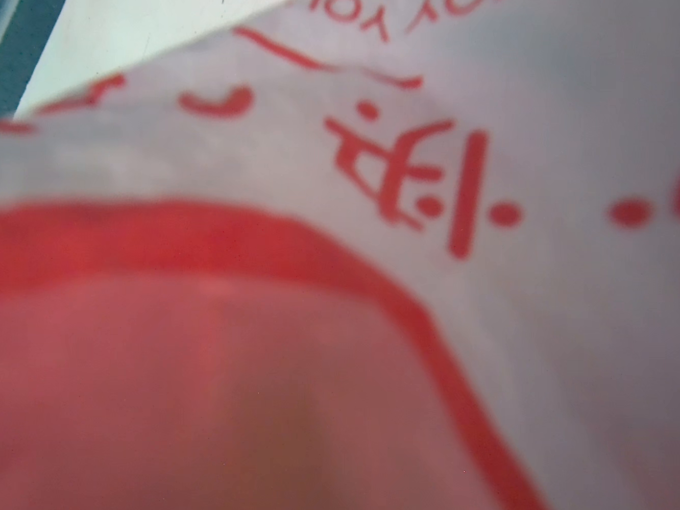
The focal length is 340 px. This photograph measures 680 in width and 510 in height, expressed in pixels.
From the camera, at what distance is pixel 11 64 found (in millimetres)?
262

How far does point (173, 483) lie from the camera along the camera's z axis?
0.229ft

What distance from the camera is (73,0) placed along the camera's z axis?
228 millimetres

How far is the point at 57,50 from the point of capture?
0.742 feet

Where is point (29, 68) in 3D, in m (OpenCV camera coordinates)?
(-0.251, -0.140, 0.271)

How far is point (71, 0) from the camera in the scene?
22.9 cm

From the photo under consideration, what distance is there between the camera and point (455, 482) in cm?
7.6

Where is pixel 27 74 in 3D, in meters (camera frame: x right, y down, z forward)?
(-0.253, -0.136, 0.271)

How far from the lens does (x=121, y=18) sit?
0.208 meters

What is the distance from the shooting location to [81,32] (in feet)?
0.720

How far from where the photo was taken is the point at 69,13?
22.8 cm
